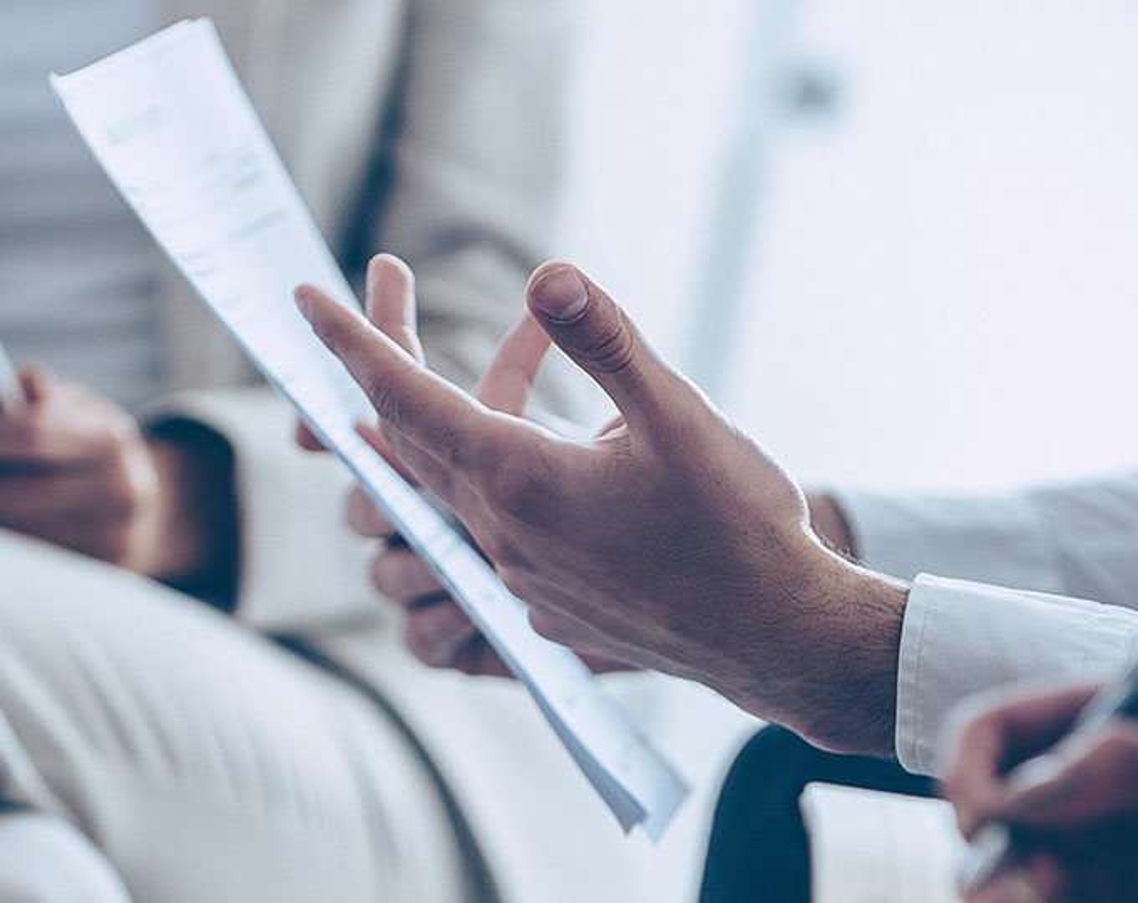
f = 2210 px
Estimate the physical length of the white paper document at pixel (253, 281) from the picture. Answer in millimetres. It measures roughly 275 millimetres.
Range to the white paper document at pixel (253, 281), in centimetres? Roughly 65.0 centimetres.
